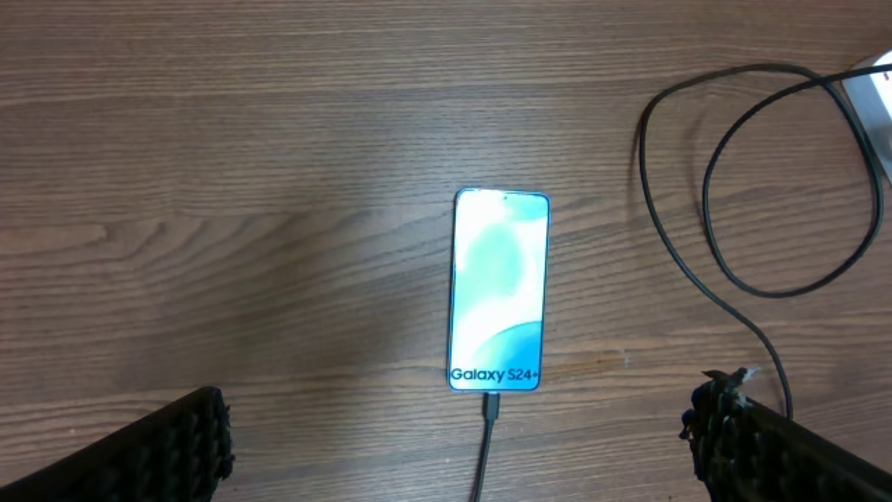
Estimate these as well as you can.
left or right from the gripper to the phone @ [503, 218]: right
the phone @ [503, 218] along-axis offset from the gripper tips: 25.8 centimeters
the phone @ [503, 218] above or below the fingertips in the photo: above
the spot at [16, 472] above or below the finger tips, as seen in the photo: below
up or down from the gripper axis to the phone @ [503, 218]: down
